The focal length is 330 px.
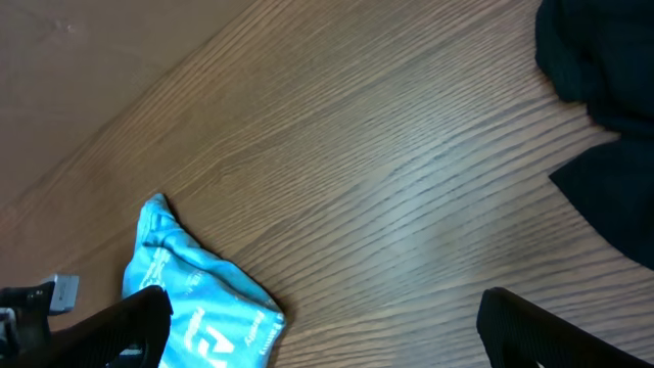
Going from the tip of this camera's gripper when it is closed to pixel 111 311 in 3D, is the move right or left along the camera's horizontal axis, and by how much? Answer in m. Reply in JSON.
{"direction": "left", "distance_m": 0.047}

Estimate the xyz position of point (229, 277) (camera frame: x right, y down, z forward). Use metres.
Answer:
(-0.111, 0.111, 0.386)

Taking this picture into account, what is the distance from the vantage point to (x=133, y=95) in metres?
0.468

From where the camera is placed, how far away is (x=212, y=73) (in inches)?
16.62

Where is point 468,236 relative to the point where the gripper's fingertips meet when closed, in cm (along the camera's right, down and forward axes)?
(13.0, 1.4, 20.2)

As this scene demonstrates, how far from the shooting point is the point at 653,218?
0.796 ft

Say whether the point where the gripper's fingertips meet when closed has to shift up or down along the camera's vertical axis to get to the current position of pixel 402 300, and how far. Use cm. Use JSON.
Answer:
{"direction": "down", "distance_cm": 7.8}

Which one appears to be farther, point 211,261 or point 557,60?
point 211,261

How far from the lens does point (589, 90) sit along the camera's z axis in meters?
0.247

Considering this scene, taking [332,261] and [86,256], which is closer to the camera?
[332,261]

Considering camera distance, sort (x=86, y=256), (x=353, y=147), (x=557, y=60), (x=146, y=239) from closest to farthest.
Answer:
(x=557, y=60) → (x=353, y=147) → (x=146, y=239) → (x=86, y=256)

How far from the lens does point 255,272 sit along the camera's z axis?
1.272 feet

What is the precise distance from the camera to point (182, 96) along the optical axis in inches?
17.39

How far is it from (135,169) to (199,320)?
241 mm

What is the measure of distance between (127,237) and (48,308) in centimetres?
13.5

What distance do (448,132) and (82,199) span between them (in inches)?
21.68

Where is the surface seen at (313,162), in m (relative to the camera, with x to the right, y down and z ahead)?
(-0.012, -0.023, 0.362)

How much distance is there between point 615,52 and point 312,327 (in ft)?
1.159

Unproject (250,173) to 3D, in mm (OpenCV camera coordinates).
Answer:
(-87, -11, 394)

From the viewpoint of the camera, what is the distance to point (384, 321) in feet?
1.068

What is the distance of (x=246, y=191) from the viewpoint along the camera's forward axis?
396mm

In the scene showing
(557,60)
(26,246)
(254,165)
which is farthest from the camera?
(26,246)

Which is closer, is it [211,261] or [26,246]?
[211,261]

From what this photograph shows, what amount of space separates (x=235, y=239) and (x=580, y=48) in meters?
0.379

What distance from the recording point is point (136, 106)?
47.8 centimetres

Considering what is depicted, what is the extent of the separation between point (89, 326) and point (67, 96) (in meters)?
0.468

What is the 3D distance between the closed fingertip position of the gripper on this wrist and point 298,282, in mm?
282
